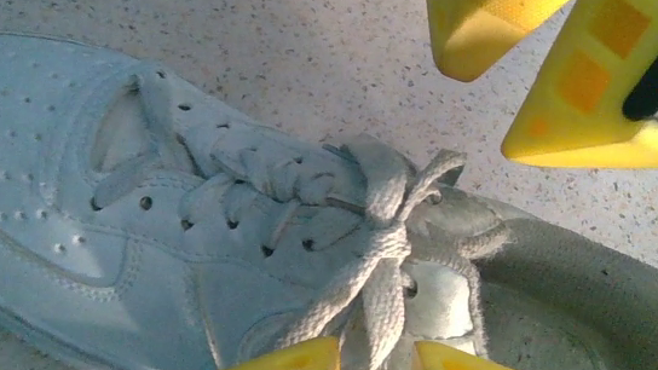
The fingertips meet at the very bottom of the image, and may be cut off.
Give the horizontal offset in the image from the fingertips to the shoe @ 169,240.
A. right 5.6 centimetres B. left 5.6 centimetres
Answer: B. left 5.6 centimetres
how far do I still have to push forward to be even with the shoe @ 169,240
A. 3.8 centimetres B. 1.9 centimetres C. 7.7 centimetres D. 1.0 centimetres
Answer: A. 3.8 centimetres
